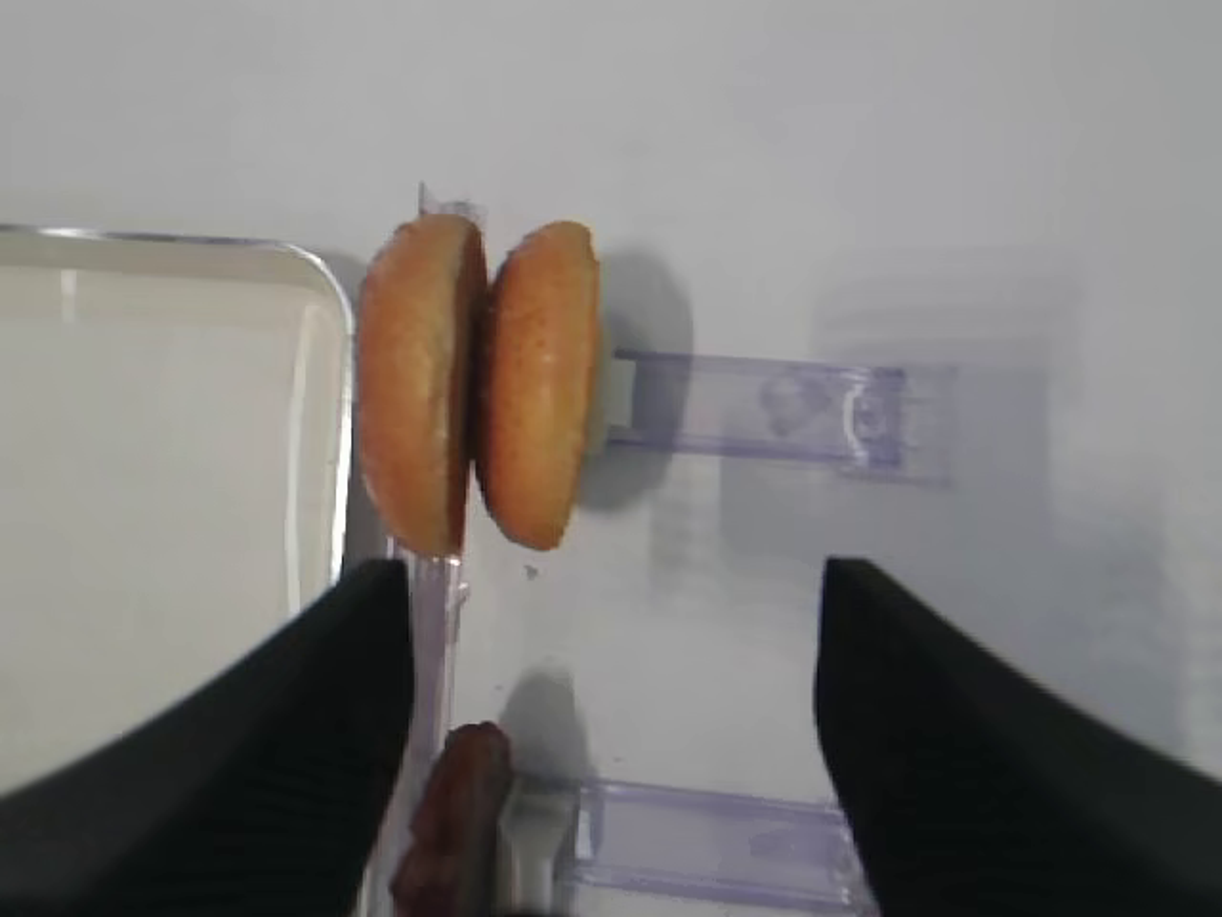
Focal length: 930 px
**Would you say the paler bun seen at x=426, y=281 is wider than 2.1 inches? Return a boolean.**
False

